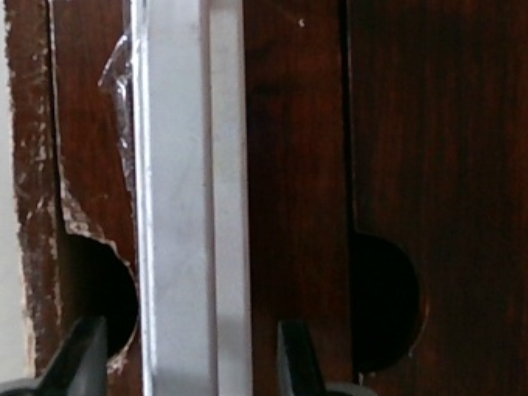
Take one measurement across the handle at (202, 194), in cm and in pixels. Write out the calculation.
Actual span ≈ 2.8 cm
Endpoints: (137, 197), (246, 193)
Span in pixels = sqrt((246 - 137)^2 + (197 - 193)^2) = 109 px
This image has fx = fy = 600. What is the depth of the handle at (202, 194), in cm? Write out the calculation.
Distance = focal length * actual span / span in pixels = 600 * 2.8 / 109 = 15.4 cm
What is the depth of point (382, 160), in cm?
17.4
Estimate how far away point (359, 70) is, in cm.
17.3
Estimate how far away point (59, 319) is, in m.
0.181
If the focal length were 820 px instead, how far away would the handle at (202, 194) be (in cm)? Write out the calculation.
Distance = focal length * actual span / span in pixels = 820 * 2.8 / 109 = 21.1 cm
